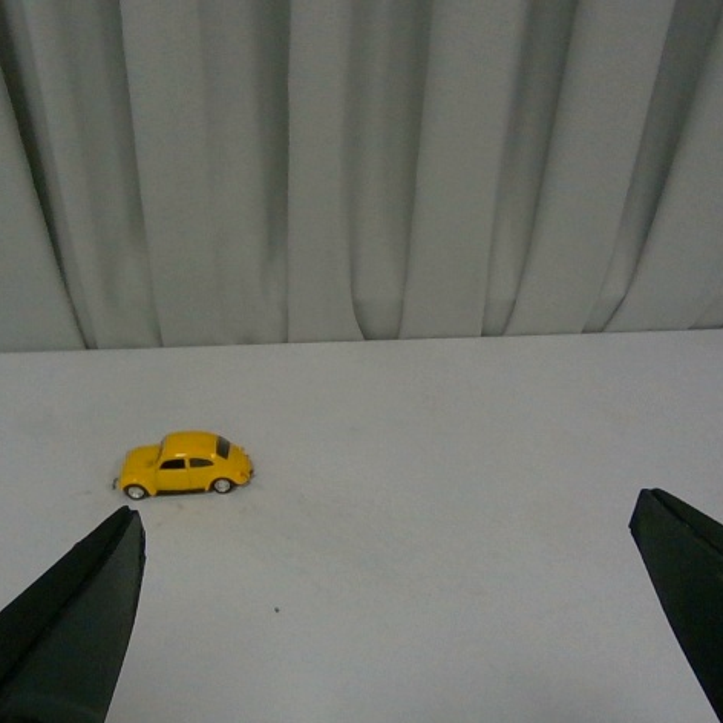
Relative to my fingers, the beetle toy seen at (184, 464) is on my left.
The approach-axis offset between the TCP and the beetle toy seen at (184, 464) is 29.0 centimeters.
